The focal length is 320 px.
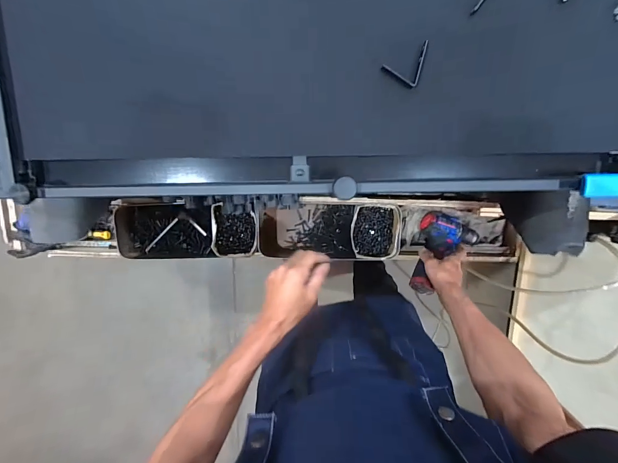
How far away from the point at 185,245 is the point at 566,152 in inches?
29.34

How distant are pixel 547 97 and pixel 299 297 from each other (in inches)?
18.66

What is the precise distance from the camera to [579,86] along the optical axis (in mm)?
446

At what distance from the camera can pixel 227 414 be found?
0.430 metres

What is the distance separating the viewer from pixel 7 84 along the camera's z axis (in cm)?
43.3

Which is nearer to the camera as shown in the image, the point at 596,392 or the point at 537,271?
the point at 596,392

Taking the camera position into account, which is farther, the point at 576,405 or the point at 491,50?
the point at 576,405

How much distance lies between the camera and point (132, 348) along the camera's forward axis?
1.670 m

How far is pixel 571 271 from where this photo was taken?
3.266 feet

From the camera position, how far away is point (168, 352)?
161.2cm

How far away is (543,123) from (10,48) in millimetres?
765

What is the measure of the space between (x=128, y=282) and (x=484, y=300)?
1.665 meters

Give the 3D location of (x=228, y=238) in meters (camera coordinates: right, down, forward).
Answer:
(-0.186, 0.016, 0.740)

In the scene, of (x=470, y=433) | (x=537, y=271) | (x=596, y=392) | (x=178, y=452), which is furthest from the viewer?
(x=537, y=271)

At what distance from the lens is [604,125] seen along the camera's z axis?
1.476 feet

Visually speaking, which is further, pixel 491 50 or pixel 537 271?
pixel 537 271

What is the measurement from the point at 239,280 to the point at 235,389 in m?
0.995

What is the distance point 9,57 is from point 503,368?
781mm

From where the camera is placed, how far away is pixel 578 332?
1003mm

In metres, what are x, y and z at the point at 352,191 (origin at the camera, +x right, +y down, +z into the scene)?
(0.056, -0.052, 0.419)

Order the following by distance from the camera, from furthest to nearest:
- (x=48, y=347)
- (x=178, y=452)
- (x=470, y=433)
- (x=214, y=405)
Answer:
(x=48, y=347) > (x=214, y=405) > (x=178, y=452) > (x=470, y=433)

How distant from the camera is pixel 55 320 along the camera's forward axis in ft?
5.461

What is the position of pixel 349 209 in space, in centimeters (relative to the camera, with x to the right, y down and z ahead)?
(9.3, -5.0, 73.5)
